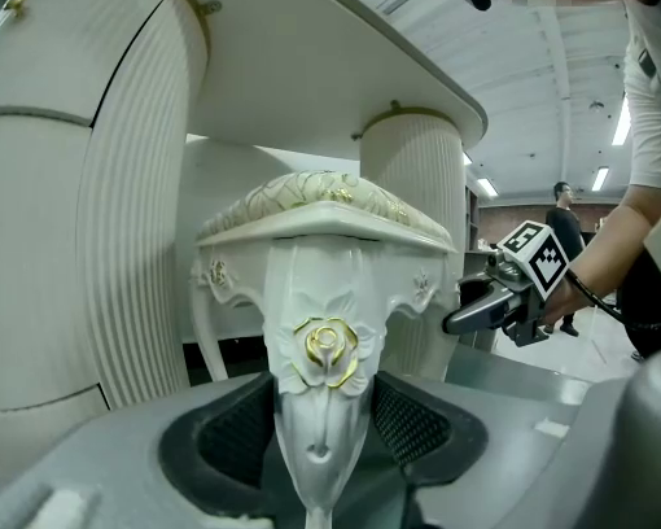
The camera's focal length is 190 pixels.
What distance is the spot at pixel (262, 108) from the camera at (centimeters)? Roughly 41.2 centimeters from the viewpoint.
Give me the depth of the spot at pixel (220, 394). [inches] 2.4 inches or so.
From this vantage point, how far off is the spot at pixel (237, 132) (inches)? It's about 19.7 inches away.
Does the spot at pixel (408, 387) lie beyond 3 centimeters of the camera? yes
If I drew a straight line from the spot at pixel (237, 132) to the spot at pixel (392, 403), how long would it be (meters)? About 0.699 meters apart.
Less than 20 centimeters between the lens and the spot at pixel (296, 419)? yes
